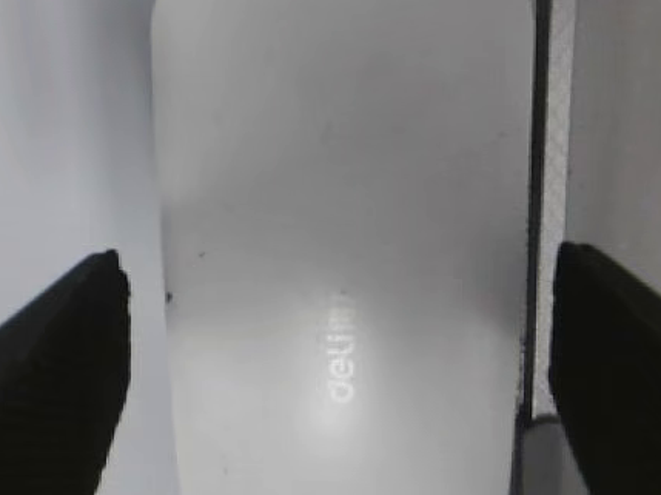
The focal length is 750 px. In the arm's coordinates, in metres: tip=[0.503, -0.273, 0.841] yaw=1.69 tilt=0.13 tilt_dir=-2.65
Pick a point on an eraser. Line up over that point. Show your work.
Eraser: pixel (342, 213)
Spot straight below the gripper: (338, 261)
Error right in the picture: about 0.000 m
Error up in the picture: about 0.008 m
Picture right, in the arm's axes = (cos(yaw), sin(yaw)) = (cos(1.69), sin(1.69)) = (-0.119, 0.993)
Picture up, in the arm's axes = (-sin(yaw), cos(yaw)) = (-0.993, -0.119)
Move = error right * picture right + error up * picture up = 0.000 * (-0.119, 0.993) + 0.008 * (-0.993, -0.119) = (-0.008, -0.001) m
Target = tip + move = (0.503, -0.273) + (-0.008, -0.001) = (0.495, -0.274) m
Length of the move = sqrt((-0.008)^2 + (-0.001)^2) = 0.008 m
Lined up to begin with (within 0.02 m)? 0.008 < 0.02, so yes
